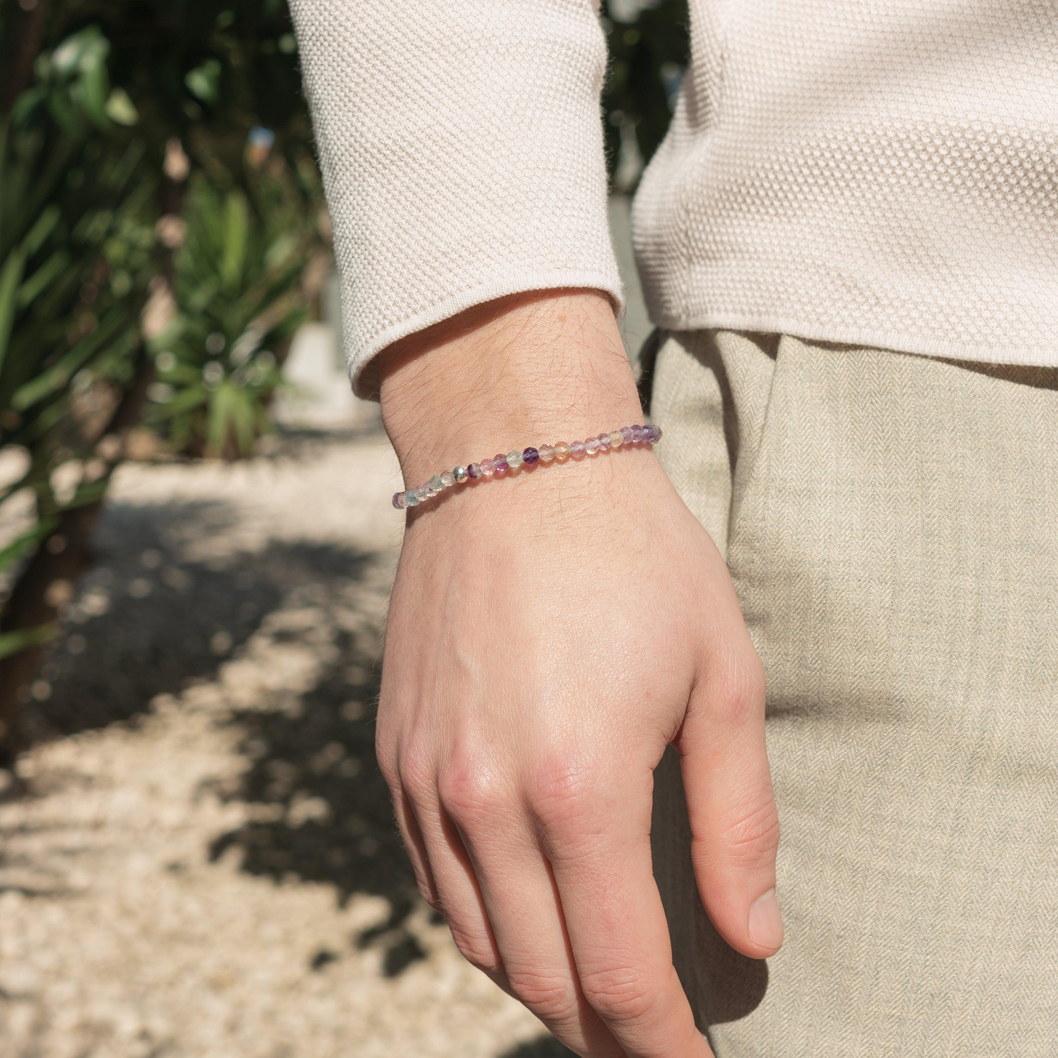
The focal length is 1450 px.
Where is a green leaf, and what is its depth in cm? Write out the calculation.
Location: (234, 239)
Edge pixels: (231, 289), (238, 192)
Apparent size = sqrt((238 - 231)^2 + (289 - 192)^2) = 97 px
Real size ≈ 23.5 cm
Depth = focal length * real size / apparent size = 1450 * 23.5 / 97 = 351.3 cm
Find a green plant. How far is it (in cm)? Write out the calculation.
Location: (233, 312)
Edge pixels: (199, 454), (265, 172)
Apparent size = sqrt((265 - 199)^2 + (454 - 172)^2) = 290 px
Real size ≈ 71.3 cm
Depth = focal length * real size / apparent size = 1450 * 71.3 / 290 = 356.5 cm
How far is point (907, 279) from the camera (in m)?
0.84
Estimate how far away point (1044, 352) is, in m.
0.83
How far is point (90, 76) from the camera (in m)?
1.29
